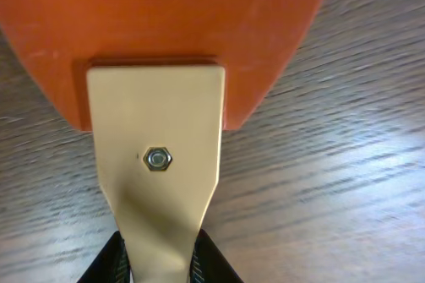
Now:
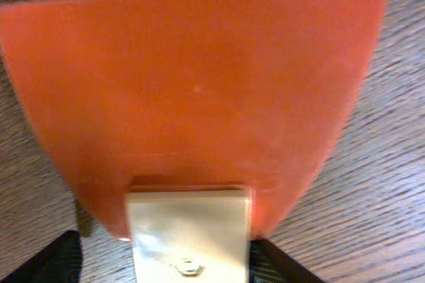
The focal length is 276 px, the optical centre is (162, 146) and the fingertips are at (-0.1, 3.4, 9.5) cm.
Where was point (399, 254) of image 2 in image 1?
[336, 165]
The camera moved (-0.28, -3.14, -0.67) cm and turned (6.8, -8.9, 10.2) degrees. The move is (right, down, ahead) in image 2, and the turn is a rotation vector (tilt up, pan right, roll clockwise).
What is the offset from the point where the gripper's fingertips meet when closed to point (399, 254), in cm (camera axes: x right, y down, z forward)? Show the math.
In image 1: (336, 165)
Lens distortion: small
With the camera's turn undone = (336, 165) rotated by (-6.8, 8.9, -10.2) degrees = (409, 163)
Disparity in y = 163 − 254 = -91 px
Pixels from centre = 163 − 146 = 17 px
Depth = (focal length × move down − pixels from centre × move ahead) / disparity = (276 × (-3.14) − 17 × (-0.67)) / (-91) = (-866.64 − (-11.39)) / (-91) = -855.25 / (-91) = 9.4 cm
Right of the camera = (x − centre x) × depth / focal length = (399 − 162) × 9.4 / 276 = 8.1 cm
Down from the camera = (y − centre y) × depth / focal length = (254 − 146) × 9.4 / 276 = 3.7 cm
From the fingertips = (right, down, depth) − fingertips = (8.1, 3.7, 9.4) − (-0.1, 3.4, 9.5) = (8.2, 0.3, -0.1) cm
Would the fingertips close on that exact spot? no
